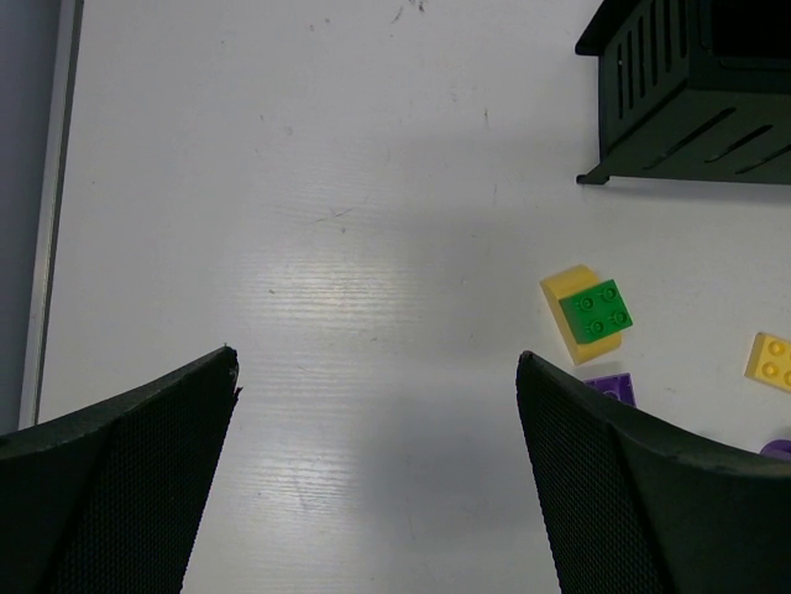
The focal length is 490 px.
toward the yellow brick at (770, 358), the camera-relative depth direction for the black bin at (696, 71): farther
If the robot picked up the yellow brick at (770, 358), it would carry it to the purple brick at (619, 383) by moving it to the left in the frame.
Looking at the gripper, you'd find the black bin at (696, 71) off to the right in this shot.
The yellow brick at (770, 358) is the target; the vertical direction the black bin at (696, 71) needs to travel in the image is down.
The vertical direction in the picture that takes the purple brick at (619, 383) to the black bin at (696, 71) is up.
